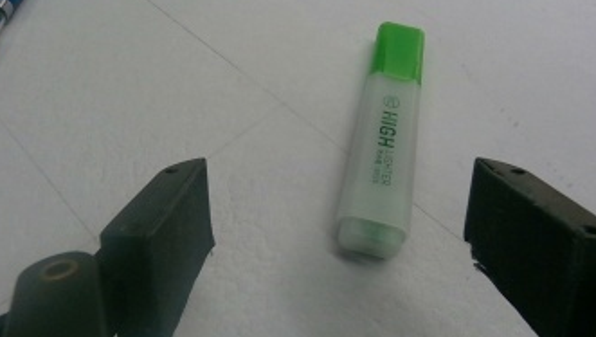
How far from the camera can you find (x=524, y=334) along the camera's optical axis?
0.425 feet

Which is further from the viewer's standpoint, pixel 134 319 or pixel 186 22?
pixel 186 22

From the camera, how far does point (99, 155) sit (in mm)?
156

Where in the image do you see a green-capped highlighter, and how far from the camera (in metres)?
(386, 154), 0.148 metres

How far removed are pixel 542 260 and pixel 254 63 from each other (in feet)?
0.496

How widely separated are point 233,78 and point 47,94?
0.081m

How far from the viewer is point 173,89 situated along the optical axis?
0.178m

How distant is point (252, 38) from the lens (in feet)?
0.657

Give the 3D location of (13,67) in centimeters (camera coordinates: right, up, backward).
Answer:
(-13.0, 4.6, -17.9)

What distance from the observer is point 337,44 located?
0.664ft

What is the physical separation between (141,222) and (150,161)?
0.304 ft

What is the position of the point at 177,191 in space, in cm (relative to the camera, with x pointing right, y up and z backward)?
(-2.5, -0.5, -8.0)

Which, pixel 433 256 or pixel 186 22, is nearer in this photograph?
pixel 433 256

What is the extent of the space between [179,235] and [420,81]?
0.135 meters

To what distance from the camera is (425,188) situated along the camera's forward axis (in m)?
0.158

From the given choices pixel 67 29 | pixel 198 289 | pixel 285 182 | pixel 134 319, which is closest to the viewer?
pixel 134 319

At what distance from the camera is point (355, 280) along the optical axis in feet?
0.444

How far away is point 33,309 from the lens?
56mm
